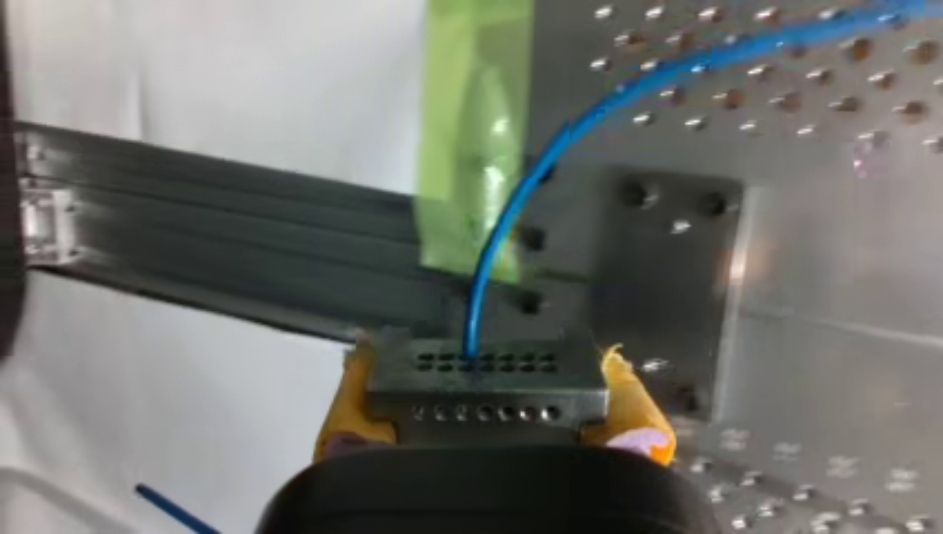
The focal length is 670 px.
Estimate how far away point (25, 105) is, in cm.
43.1
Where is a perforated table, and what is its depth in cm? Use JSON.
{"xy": [846, 223], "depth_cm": 24.6}
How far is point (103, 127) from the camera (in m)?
0.405
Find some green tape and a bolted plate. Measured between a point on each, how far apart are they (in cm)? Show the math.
Green tape: pixel (474, 134), depth ≈ 29.6 cm
Bolted plate: pixel (670, 268), depth ≈ 27.1 cm
Offset across the image ≈ 9.9 cm
Depth offset = 29.6 - 27.1 = 2.5 cm
Distance = sqrt(offset across the image^2 + depth offset^2) = sqrt(9.9^2 + 2.5^2) = 10.2 cm
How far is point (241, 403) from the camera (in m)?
0.393
